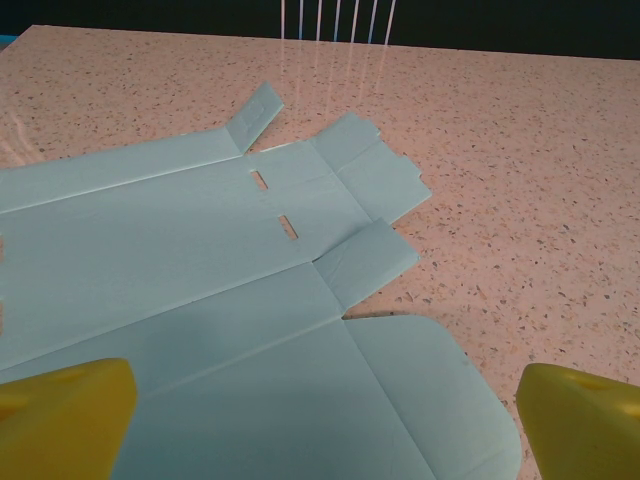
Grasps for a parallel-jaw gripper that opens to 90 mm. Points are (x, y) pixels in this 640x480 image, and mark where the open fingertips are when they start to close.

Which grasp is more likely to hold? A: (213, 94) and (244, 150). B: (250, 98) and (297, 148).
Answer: B

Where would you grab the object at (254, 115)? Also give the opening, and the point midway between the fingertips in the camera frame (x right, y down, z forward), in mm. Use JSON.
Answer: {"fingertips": [[238, 98], [283, 155]], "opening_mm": 82, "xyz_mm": [-44, -83, 280]}

